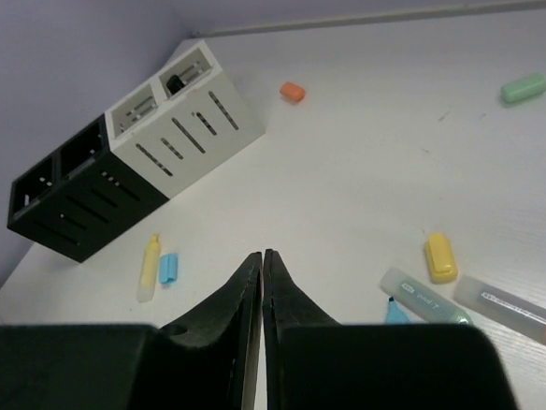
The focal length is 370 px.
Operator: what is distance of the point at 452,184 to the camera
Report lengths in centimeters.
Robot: 40.0 centimetres
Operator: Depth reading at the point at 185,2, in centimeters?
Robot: 83.8 centimetres
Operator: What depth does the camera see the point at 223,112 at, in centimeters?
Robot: 52.6 centimetres
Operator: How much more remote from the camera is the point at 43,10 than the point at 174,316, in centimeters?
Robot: 19.6 centimetres
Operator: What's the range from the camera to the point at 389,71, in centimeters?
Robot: 53.2 centimetres
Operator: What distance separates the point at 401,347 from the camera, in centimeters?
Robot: 3.2 centimetres
